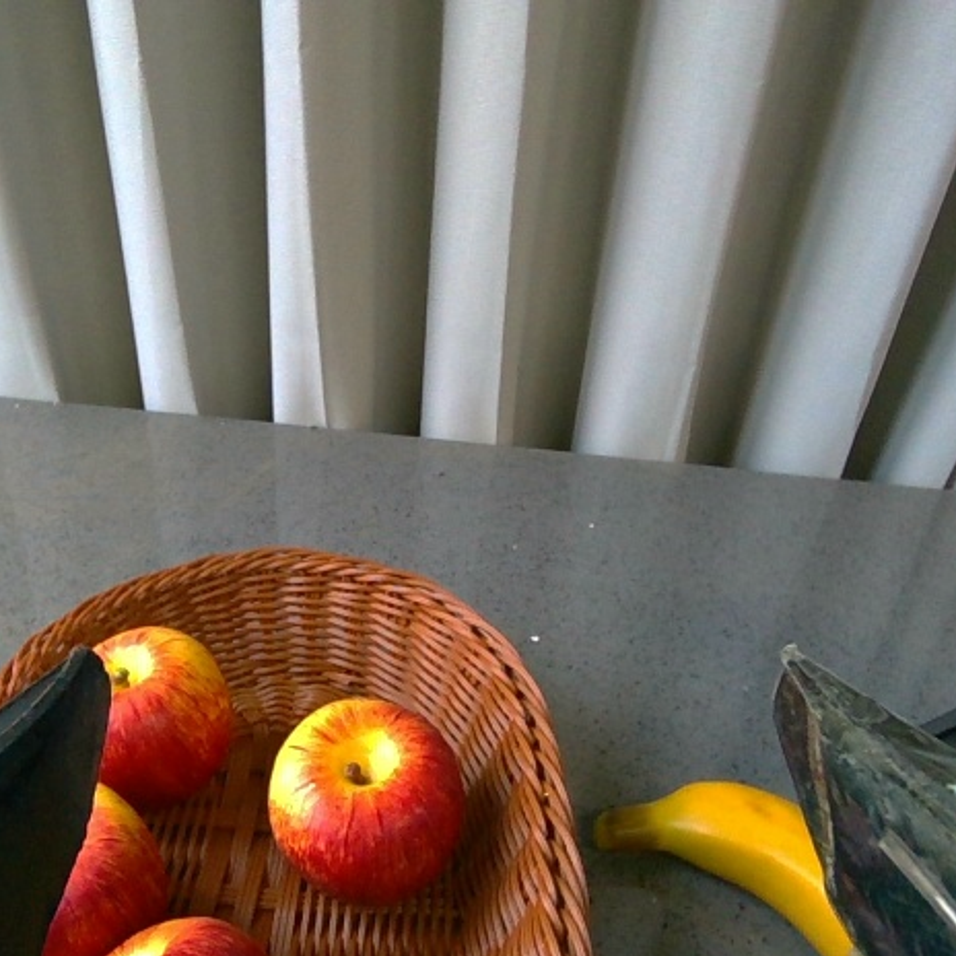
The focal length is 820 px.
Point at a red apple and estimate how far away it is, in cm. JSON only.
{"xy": [367, 794], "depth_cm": 28.2}
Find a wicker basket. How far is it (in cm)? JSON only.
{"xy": [303, 627], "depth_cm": 41.9}
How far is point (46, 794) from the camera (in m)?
0.083
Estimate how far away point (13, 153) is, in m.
0.625
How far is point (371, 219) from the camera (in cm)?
60.9
